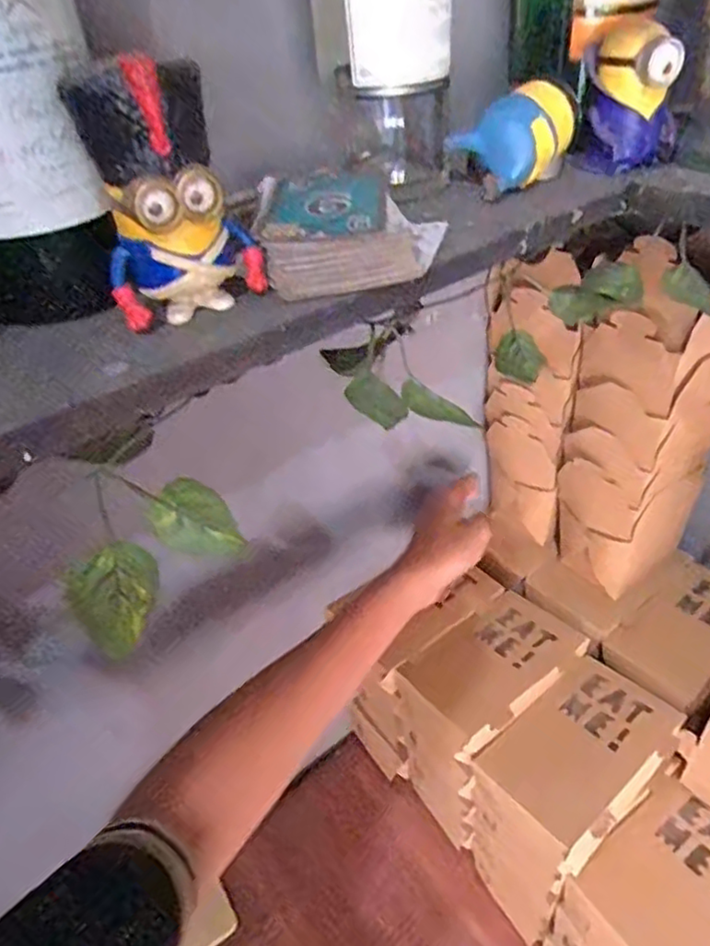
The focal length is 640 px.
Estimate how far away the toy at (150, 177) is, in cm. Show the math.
Edges: (116, 55), (187, 322)
Real span ≈ 9.9 cm
Apparent span = √((187 − 116)² + (322 − 55)²) = 276 px
Distance from the camera = focal length × real span / apparent span = 640 × 9.9 / 276 = 23.0 cm
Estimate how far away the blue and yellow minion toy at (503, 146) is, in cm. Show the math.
Edges: (482, 170), (574, 99)
Real span ≈ 6.3 cm
Apparent span = √((574 − 482)² + (170 − 99)²) = 116 px
Distance from the camera = focal length × real span / apparent span = 640 × 6.3 / 116 = 34.8 cm
